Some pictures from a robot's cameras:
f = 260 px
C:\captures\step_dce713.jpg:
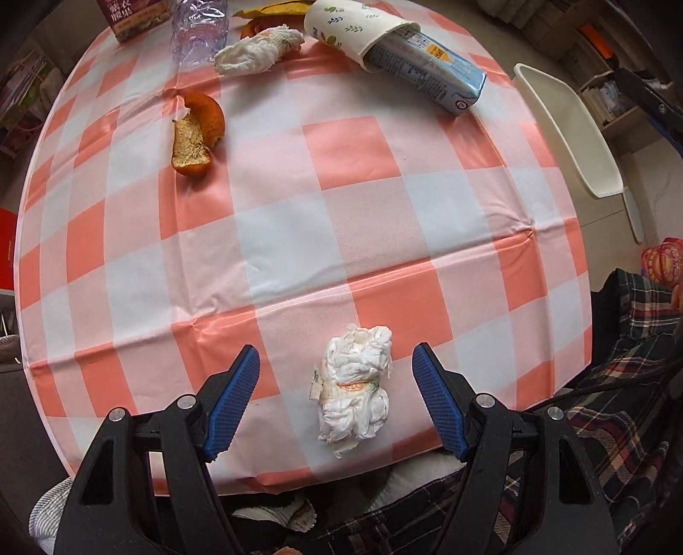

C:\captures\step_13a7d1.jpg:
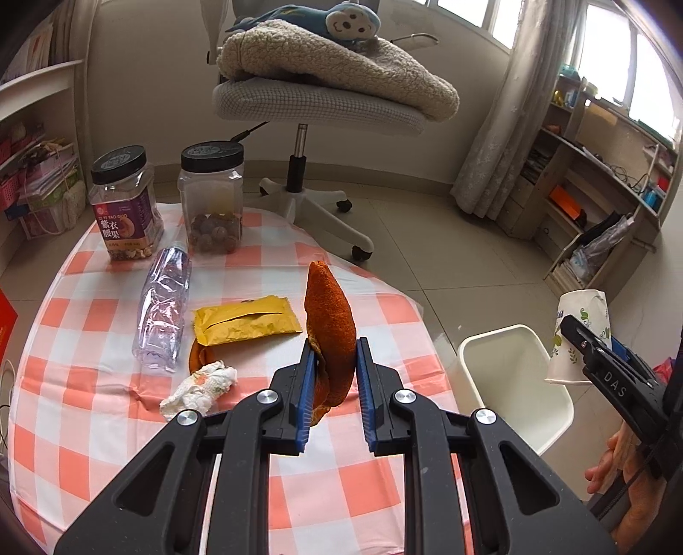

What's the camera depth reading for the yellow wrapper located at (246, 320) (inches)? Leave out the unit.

11.3

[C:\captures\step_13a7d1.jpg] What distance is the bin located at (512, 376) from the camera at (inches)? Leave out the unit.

16.9

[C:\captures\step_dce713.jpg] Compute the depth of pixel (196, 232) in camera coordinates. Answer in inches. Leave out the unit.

5.7

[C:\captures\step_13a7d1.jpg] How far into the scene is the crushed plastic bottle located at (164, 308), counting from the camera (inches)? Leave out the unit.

10.0

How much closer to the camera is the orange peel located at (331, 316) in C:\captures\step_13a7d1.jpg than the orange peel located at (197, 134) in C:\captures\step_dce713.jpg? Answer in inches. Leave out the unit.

1.3

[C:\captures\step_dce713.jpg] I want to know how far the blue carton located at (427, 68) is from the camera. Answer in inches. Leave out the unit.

5.6

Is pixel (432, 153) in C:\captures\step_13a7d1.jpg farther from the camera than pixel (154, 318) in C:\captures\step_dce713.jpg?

yep

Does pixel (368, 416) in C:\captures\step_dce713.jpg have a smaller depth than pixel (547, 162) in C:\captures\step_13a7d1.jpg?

yep

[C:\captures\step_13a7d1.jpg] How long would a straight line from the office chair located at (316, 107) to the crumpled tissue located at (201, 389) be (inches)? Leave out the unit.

17.4

